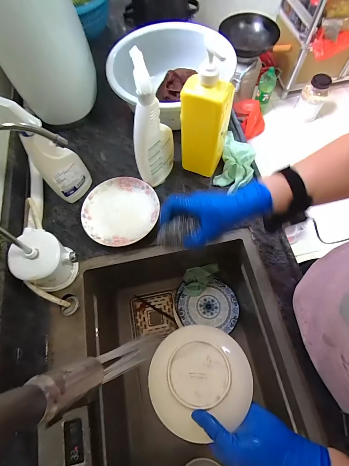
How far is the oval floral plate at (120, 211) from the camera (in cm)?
55.4
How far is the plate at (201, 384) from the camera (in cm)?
34.8
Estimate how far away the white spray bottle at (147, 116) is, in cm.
48.4
